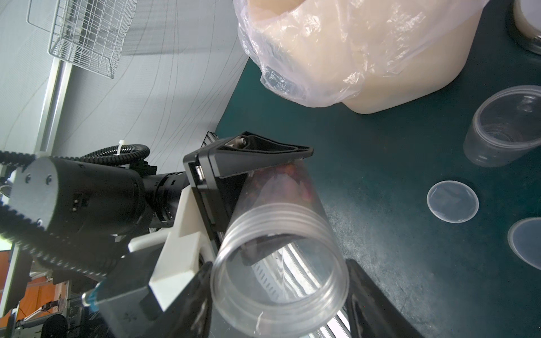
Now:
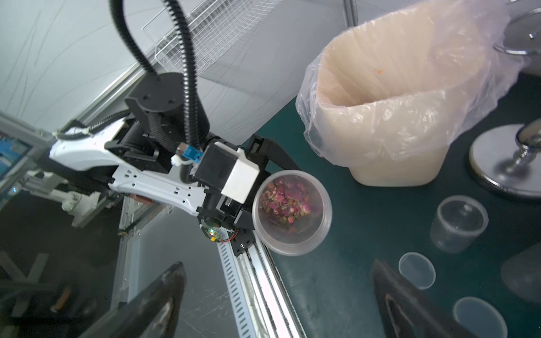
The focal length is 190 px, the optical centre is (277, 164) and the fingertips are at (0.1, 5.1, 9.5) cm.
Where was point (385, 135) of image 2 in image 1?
[366, 36]
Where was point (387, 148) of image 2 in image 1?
[375, 56]
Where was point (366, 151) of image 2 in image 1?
[346, 74]
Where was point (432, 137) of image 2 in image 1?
[452, 4]
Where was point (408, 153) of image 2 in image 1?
[412, 51]
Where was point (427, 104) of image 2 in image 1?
out of view
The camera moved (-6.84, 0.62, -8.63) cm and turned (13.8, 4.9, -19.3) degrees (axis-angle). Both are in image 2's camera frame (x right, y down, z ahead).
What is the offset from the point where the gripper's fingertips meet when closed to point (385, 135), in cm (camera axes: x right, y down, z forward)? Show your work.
In image 1: (366, 36)
Lens distortion: small
Without the rotation = (366, 36) rotated by (-13.8, -4.9, 19.3) degrees = (364, 125)
Shift in x = 364 - 385 = -21 px
Pixels from centre = 364 - 277 = 87 px
Depth = (focal length * move right - pixels from centre * move ahead) / shift = (190 * (-6.84) - 87 * (-8.63)) / (-21) = (-1299.6 - (-750.81)) / (-21) = -548.79 / (-21) = 26.1 cm
Right of the camera: about 14.8 cm
Down from the camera: about -3.7 cm
From the fingertips = (right, down, depth) - fingertips = (14.8, -3.7, 26.1) - (0.1, 5.1, 9.5) = (14.7, -8.8, 16.6) cm
Between the fingers? no
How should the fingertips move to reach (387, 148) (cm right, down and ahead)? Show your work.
In image 1: (375, 56)
Lens distortion: small
Without the rotation = (375, 56) rotated by (-13.8, -4.9, 19.3) degrees = (368, 143)
Shift in x = 368 - 387 = -19 px
Pixels from centre = 368 - 277 = 91 px
Depth = (focal length * move right - pixels from centre * move ahead) / shift = (190 * (-6.84) - 91 * (-8.63)) / (-19) = (-1299.6 - (-785.33)) / (-19) = -514.27 / (-19) = 27.1 cm
Right of the camera: about 15.7 cm
Down from the camera: about -2.1 cm
From the fingertips = (right, down, depth) - fingertips = (15.7, -2.1, 27.1) - (0.1, 5.1, 9.5) = (15.6, -7.2, 17.6) cm
Between the fingers? no
